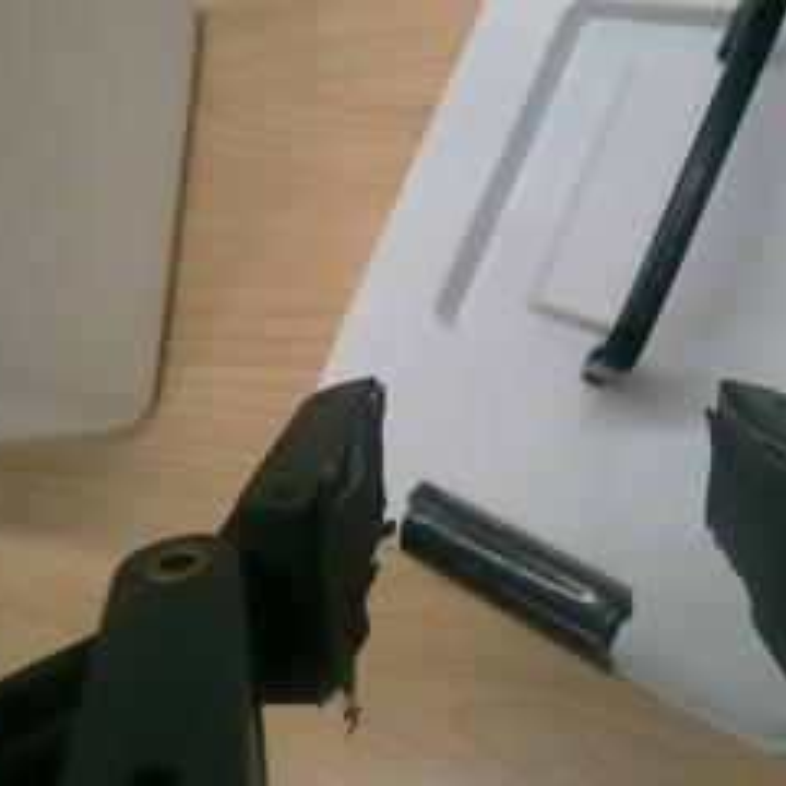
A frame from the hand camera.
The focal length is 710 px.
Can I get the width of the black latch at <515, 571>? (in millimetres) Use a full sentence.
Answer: The width of the black latch at <515, 571> is 20 mm.
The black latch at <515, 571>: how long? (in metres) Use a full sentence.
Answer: Based on the photo, the length of the black latch at <515, 571> is estimated at 0.068 m.
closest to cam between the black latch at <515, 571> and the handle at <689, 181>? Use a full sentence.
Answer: Depth-wise, of the black latch at <515, 571> and the handle at <689, 181>, the nearer is the handle.
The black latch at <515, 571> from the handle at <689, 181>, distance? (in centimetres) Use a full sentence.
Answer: The distance from the black latch at <515, 571> to the handle at <689, 181> is 10.5 cm.
